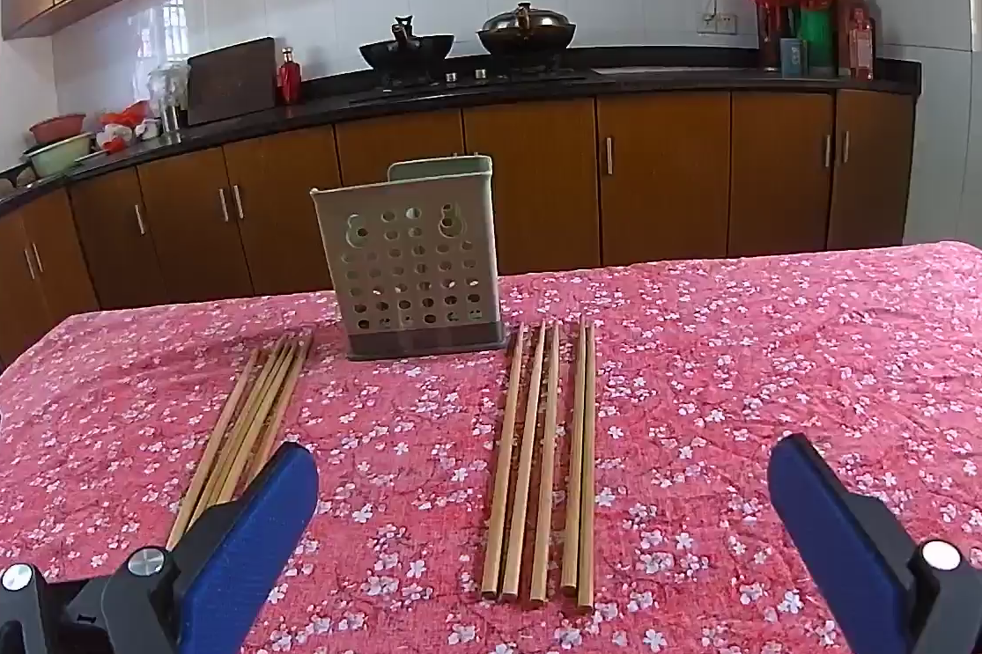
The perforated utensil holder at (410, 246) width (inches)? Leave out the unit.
5.0
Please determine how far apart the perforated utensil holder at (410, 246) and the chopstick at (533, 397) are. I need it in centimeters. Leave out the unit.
14.0
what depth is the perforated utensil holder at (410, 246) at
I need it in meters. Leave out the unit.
0.387
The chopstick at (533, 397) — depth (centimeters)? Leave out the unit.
35.7
